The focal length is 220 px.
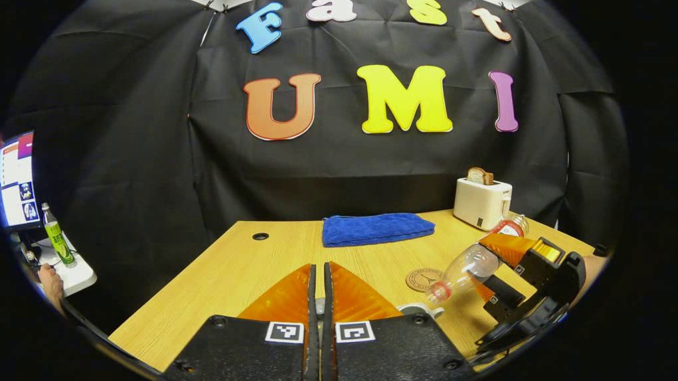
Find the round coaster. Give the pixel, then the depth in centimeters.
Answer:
(423, 279), 37.5 centimeters

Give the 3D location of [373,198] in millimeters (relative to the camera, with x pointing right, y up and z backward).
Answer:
(118, -33, -715)

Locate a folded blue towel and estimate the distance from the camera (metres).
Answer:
[378,229], 0.587 metres

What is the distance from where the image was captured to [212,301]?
284 mm

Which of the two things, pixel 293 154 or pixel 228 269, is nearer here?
pixel 228 269

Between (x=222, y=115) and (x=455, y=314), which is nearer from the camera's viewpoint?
(x=455, y=314)

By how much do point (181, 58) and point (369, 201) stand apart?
3.349 ft

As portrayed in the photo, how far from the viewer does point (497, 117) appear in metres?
0.612

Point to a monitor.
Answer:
(17, 178)

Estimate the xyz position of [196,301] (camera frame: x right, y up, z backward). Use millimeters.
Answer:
(-248, -235, -268)

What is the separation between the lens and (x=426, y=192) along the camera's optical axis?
71.1cm

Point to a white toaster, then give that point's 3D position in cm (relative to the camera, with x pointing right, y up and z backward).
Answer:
(482, 200), at (43.5, -4.2, -53.7)

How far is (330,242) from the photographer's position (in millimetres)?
548

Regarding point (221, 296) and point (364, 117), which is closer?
point (221, 296)

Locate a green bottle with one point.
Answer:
(55, 243)

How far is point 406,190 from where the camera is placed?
707 mm

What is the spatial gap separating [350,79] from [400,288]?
2.370 ft

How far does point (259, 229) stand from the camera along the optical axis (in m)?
0.658

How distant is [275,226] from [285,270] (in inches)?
11.25

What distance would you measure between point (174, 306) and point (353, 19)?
1.166 m

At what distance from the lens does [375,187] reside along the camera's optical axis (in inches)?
27.69

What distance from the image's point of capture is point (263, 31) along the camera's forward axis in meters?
0.636
